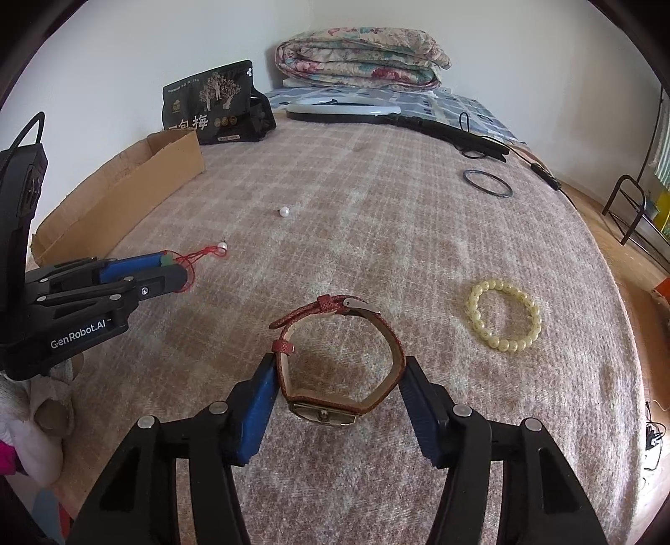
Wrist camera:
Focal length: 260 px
Operator: Drawing a vertical line through the black pouch, how many of the red-strapped watch and the black pouch lie strictly to its right in the picture: none or one? Return JSON.
Robot: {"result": "one"}
Operator: To put the black pouch at the image centre by sliding the object itself, should it move left or right? Return JSON.
Robot: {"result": "right"}
